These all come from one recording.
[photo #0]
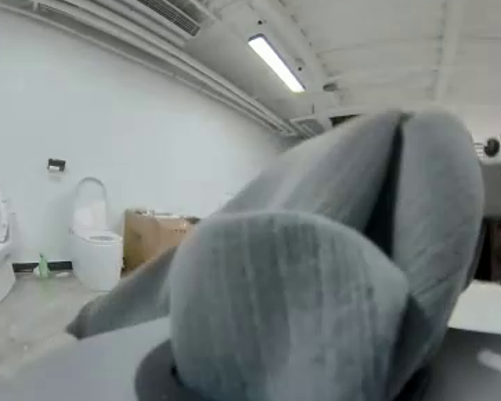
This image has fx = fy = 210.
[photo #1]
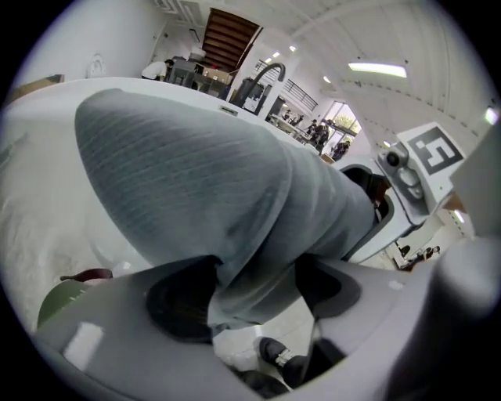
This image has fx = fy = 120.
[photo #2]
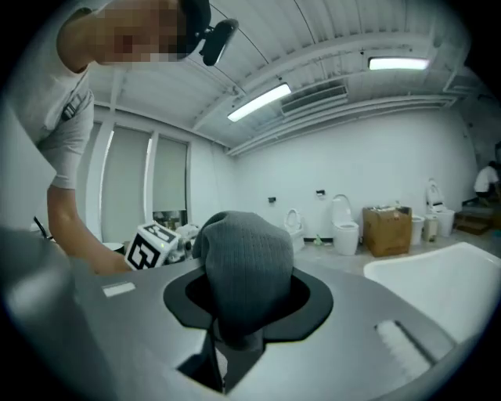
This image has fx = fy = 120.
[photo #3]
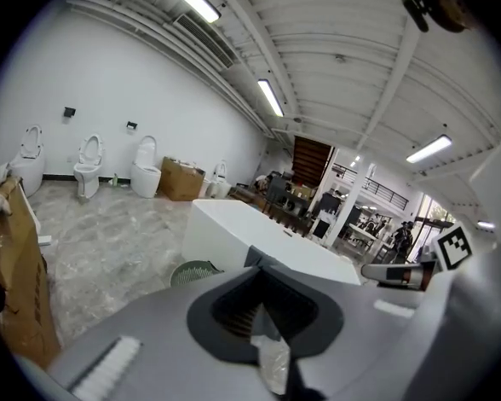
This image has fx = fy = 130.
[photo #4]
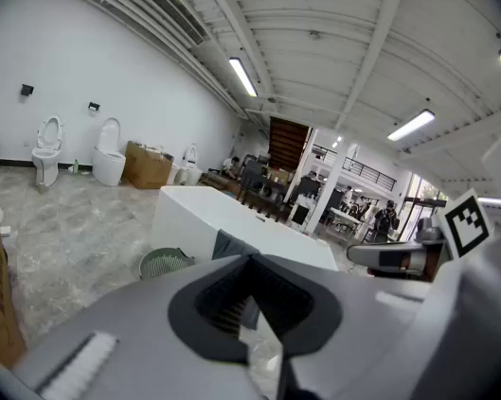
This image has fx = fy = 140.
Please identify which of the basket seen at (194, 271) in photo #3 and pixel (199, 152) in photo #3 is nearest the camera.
The basket seen at (194, 271) in photo #3.

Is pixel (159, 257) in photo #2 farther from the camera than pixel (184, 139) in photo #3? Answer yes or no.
No.

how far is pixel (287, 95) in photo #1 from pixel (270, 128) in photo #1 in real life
About 8.57 metres.

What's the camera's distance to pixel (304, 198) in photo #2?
About 2.39 metres.

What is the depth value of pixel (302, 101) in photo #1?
About 6.20 metres.

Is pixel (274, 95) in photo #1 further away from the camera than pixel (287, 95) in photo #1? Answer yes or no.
No.

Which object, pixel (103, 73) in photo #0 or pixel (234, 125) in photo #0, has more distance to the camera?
Pixel (234, 125) in photo #0.

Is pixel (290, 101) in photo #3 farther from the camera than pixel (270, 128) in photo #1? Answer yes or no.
Yes.

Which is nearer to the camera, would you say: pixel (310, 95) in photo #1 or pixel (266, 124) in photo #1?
Pixel (266, 124) in photo #1.

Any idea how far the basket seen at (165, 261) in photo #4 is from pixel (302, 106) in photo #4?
About 3.88 metres.

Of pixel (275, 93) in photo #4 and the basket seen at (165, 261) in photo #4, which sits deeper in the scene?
Pixel (275, 93) in photo #4.

